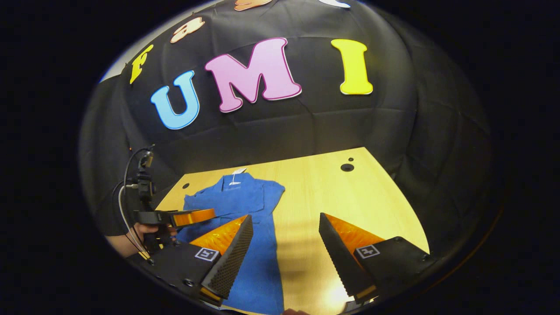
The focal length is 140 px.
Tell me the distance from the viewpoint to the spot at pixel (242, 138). 0.651 m.
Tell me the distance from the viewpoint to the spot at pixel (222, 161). 0.756 m.
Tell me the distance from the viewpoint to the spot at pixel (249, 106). 0.544 m.
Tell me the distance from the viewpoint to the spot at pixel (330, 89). 0.473 m.
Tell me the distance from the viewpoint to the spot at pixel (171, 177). 0.842 m.
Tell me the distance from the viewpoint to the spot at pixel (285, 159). 0.724 m.
